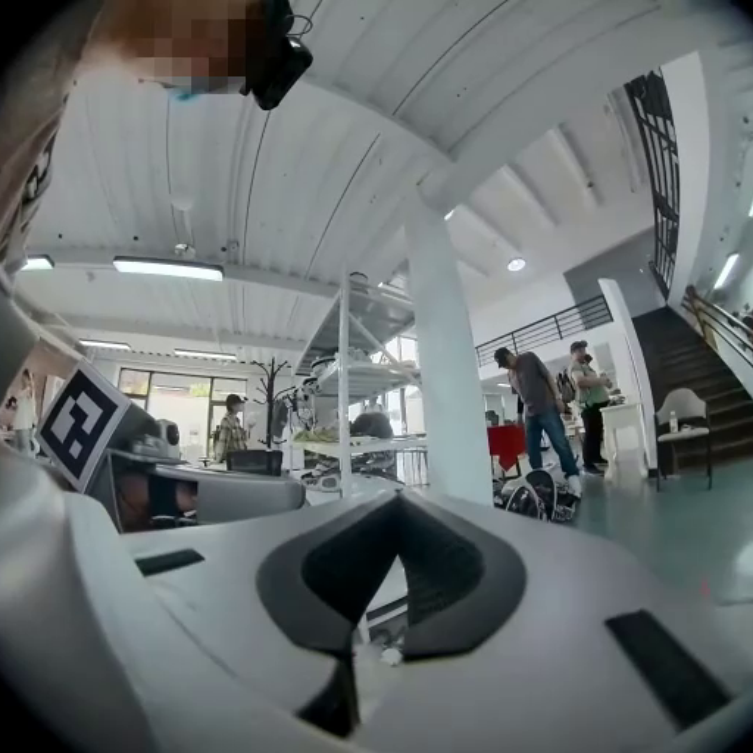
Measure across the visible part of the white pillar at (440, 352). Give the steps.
Actual size ≈ 30.0 cm
Edge pixels: (418, 355), (474, 350)
Size in the image = √((474 - 418)² + (355 - 350)²) = 56 px
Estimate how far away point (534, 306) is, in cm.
536.7
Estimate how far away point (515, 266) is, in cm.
487.7
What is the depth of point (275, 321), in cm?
296.5
